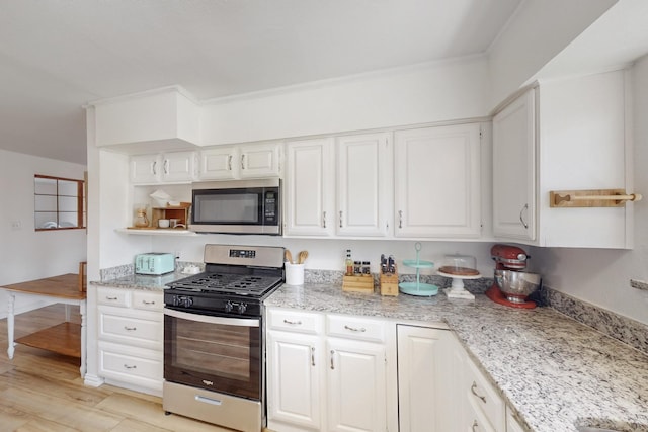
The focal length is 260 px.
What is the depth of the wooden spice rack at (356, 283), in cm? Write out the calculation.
Endpoints: (342, 284), (374, 284)
Physical span: about 24.6 cm
Span in pixels = 374 - 342 = 32 px
Depth = focal length * physical span / span in pixels = 260 * 24.6 / 32 = 199.9 cm
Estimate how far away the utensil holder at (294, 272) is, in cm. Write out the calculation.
Endpoints: (294, 263), (294, 286)
Physical span: about 19.2 cm
Span in pixels = 286 - 263 = 23 px
Depth = focal length * physical span / span in pixels = 260 * 19.2 / 23 = 217.0 cm
